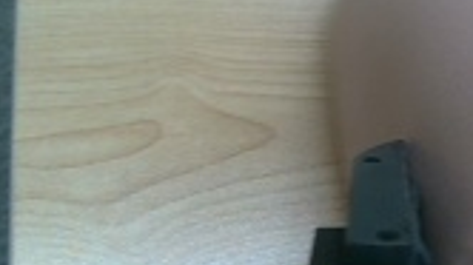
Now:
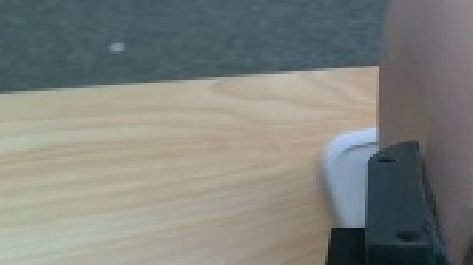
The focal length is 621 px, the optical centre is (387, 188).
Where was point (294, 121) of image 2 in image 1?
out of view
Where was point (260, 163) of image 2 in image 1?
out of view
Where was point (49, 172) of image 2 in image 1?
out of view
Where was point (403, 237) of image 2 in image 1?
on the gripper
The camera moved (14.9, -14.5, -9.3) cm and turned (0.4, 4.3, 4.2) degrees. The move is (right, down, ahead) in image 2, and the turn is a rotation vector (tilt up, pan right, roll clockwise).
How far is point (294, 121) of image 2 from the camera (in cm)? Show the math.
Match in image 1: out of view, so can't triangulate
Estimated depth ≈ 36.5 cm
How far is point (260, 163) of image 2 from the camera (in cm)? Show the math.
Match in image 1: out of view, so can't triangulate
Estimated depth ≈ 34.7 cm
